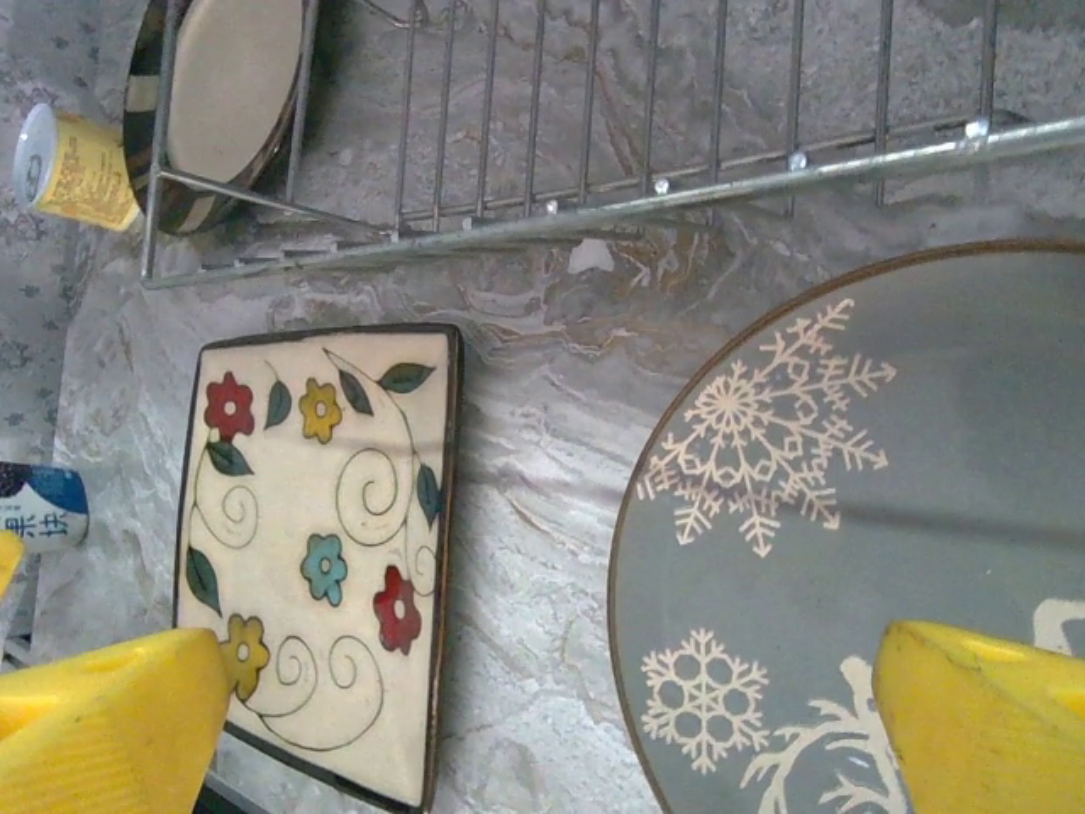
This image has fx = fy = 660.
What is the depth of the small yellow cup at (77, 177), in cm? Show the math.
True size: about 7.0 cm
Edges: (68, 216), (91, 123)
Apparent size = sqrt((91 - 68)^2 + (216 - 123)^2) = 96 px
Distance from the camera = focal length * true size / apparent size = 660 * 7.0 / 96 = 48.1 cm
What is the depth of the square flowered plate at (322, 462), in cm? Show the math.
True size: about 21.5 cm
Edges: (298, 768), (327, 332)
Apparent size = sqrt((327 - 298)^2 + (768 - 332)^2) = 437 px
Distance from the camera = focal length * true size / apparent size = 660 * 21.5 / 437 = 32.5 cm
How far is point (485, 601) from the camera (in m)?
0.289
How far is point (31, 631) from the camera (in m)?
0.573
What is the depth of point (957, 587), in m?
0.185
